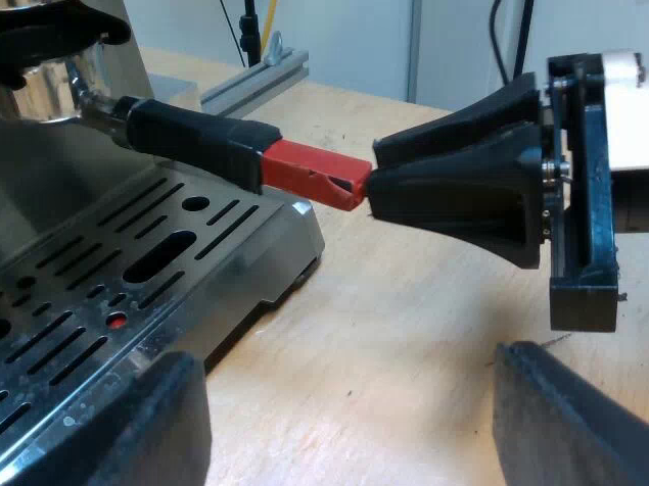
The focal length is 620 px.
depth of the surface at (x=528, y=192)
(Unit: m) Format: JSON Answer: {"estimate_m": 0.223}
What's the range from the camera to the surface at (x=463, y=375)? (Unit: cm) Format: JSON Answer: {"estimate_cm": 36.8}
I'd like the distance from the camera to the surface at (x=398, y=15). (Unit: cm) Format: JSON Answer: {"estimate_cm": 140.0}
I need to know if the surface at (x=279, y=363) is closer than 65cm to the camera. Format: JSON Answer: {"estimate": true}
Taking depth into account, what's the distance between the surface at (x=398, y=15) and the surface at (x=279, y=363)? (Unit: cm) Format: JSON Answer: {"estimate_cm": 119.0}
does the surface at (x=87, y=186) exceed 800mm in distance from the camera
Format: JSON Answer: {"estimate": false}
